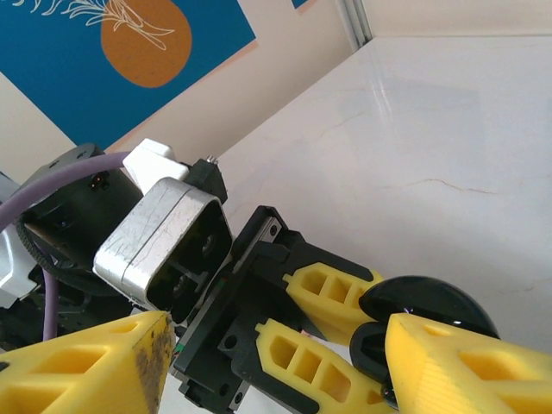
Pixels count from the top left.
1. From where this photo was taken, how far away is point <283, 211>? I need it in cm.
47.4 cm
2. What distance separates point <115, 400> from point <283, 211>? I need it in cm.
41.4 cm
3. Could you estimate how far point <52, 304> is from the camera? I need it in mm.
215 mm
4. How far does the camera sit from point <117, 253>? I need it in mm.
105 mm
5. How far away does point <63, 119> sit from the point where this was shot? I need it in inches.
23.7 in
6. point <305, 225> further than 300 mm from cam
yes
